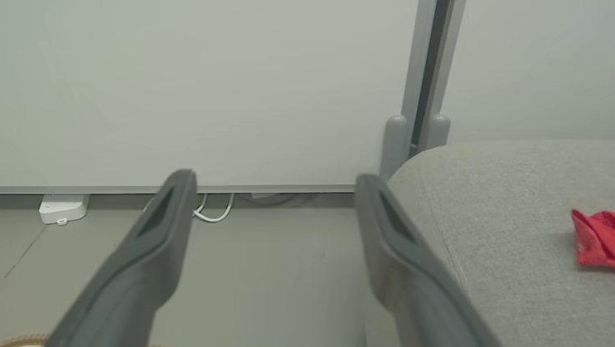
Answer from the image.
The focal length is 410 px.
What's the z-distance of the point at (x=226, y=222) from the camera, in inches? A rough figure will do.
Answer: 35 inches
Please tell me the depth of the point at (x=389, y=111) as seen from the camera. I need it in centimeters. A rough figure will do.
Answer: 78 centimeters
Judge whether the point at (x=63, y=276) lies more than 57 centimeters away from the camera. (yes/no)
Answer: yes
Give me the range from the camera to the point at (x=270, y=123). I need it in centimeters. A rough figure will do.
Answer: 78 centimeters
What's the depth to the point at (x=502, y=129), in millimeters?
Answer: 810 millimeters
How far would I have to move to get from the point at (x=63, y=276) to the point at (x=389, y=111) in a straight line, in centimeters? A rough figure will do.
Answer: 70 centimeters
